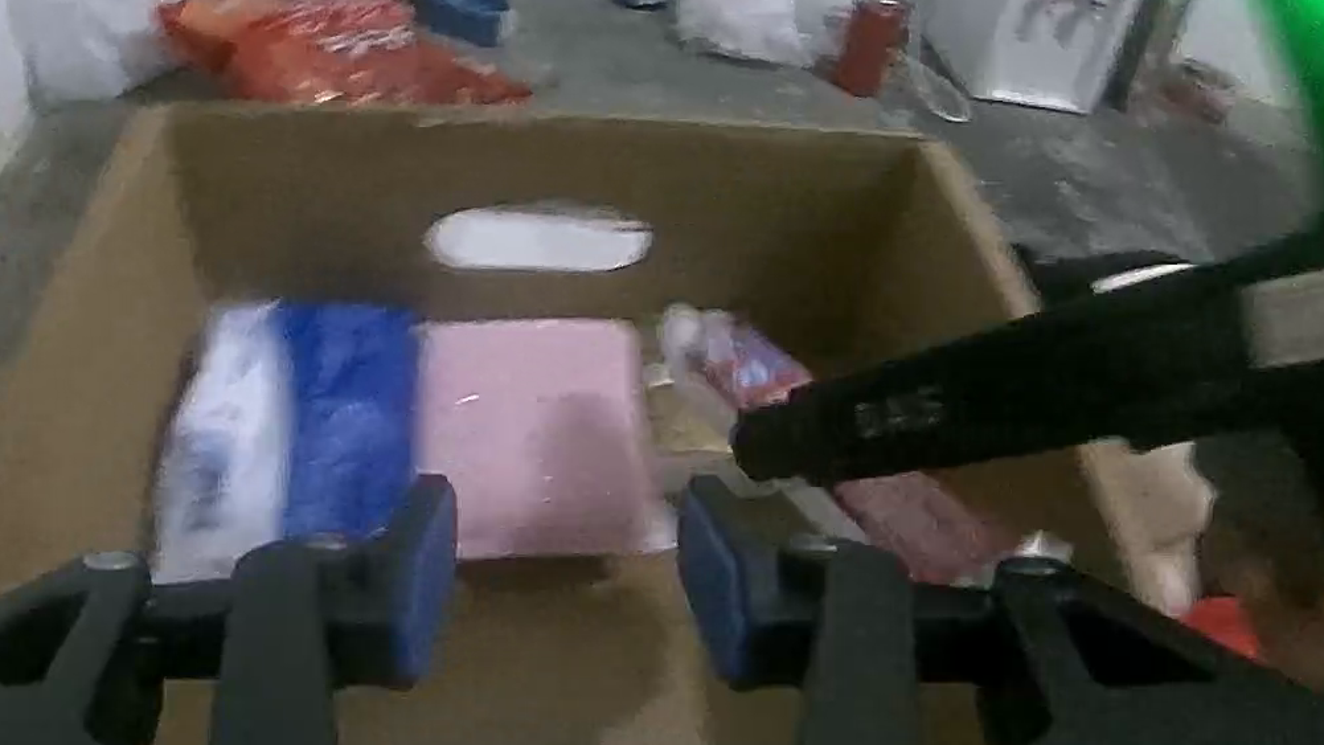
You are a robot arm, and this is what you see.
0.04 m: is the pink sponge wider than that?
yes
I'm wondering how far the pink sponge at (532, 413) is from the cardboard box at (856, 245).
Somewhere around 0.14 m.
